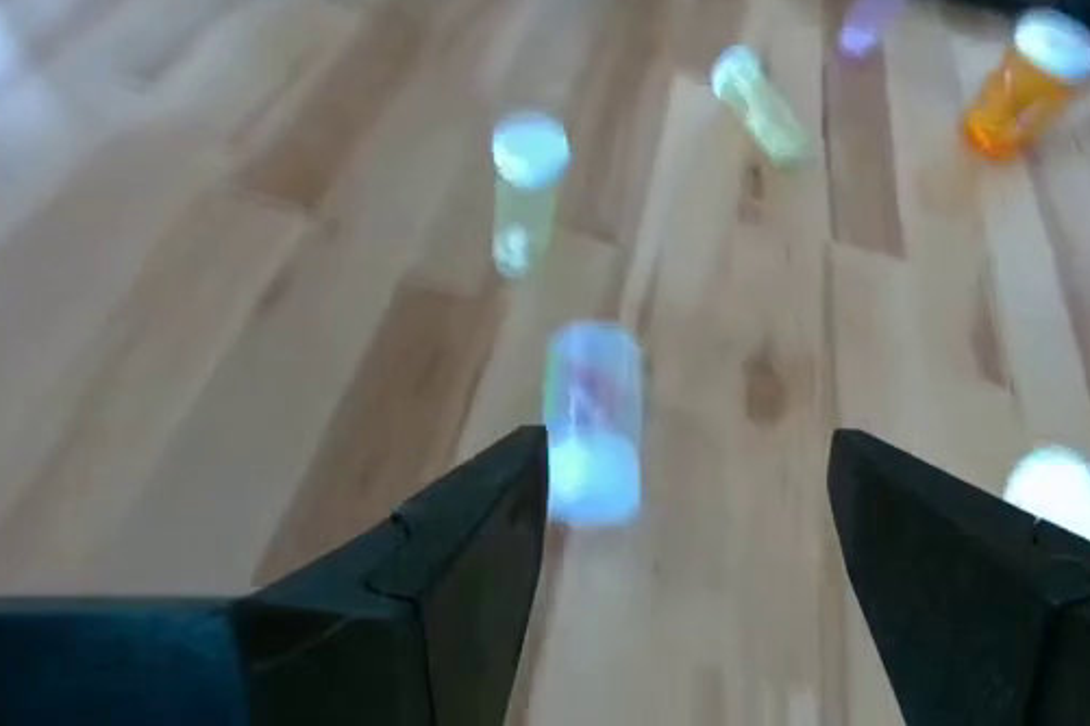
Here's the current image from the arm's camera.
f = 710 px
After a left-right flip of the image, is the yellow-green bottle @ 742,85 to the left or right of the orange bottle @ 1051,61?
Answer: Right.
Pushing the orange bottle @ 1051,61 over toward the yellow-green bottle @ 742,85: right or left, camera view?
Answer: Left.
